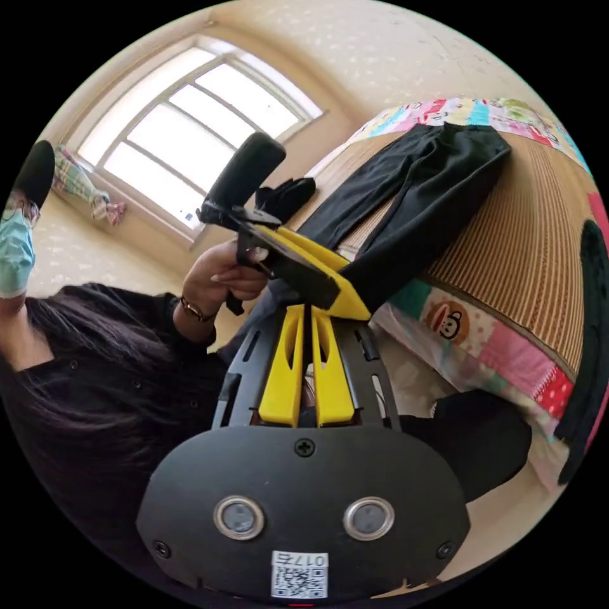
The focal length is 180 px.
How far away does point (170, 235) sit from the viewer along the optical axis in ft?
3.447

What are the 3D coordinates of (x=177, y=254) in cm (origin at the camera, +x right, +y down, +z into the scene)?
(-100.0, -45.7, 114.4)

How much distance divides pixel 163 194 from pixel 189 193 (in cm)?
23.0

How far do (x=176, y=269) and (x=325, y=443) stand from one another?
160.0 centimetres

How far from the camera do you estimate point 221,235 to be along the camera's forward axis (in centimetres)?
122.3

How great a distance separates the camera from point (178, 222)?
108.7 cm

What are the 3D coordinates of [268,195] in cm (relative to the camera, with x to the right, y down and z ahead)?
(-15.3, -48.8, 64.0)

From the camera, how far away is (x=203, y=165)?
0.989 m

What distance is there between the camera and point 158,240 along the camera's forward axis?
1020mm

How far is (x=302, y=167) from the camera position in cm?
114.3

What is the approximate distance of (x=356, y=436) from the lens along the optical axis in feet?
0.153

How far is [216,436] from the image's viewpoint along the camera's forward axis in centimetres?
4.5

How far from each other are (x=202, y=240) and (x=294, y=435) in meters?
1.505

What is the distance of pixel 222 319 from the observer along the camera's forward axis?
4.326ft

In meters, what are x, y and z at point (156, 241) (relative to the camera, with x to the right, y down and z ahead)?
(-1.143, -0.544, 1.014)

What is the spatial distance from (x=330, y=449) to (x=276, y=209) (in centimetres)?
79.6

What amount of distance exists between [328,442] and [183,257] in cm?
156.3

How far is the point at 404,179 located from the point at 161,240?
1539 mm
